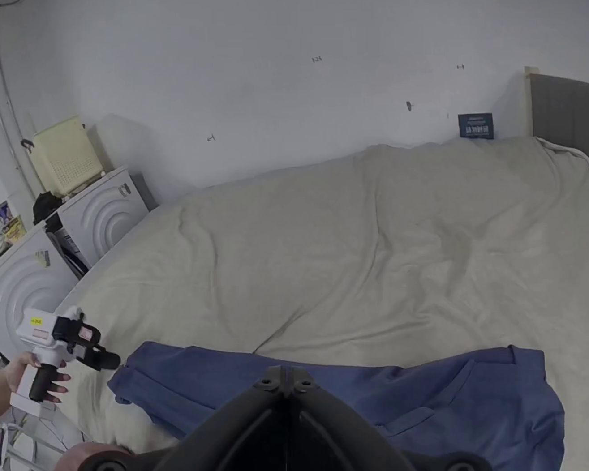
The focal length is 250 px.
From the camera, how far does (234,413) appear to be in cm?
6.5

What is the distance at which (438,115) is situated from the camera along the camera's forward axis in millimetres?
928

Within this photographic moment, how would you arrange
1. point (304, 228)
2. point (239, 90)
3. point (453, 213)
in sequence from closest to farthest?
point (453, 213), point (304, 228), point (239, 90)

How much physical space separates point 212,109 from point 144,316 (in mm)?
1059

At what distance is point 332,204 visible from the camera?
687 millimetres

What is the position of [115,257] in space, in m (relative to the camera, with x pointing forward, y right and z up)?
(0.904, -0.757, -0.080)

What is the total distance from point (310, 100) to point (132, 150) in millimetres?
1179

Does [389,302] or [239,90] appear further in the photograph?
[239,90]

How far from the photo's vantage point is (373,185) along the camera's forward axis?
719 mm

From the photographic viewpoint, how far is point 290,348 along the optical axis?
347 millimetres

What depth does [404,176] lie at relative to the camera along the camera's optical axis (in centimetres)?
71.4

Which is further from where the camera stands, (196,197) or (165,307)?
(196,197)

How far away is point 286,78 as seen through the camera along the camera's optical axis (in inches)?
39.74

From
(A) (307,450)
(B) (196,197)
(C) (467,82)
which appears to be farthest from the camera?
(B) (196,197)

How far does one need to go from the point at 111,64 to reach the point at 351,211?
1686 millimetres

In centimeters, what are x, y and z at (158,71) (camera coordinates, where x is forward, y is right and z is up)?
(108.1, -72.2, 91.2)

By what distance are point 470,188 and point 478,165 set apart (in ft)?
0.596

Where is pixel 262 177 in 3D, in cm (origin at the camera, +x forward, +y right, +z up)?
(115.5, -14.5, 27.2)

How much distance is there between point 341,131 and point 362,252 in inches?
31.39

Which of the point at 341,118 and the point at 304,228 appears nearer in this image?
the point at 304,228

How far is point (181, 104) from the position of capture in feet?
3.848

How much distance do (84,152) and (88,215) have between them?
0.539 meters

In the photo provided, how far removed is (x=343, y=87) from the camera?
979 mm
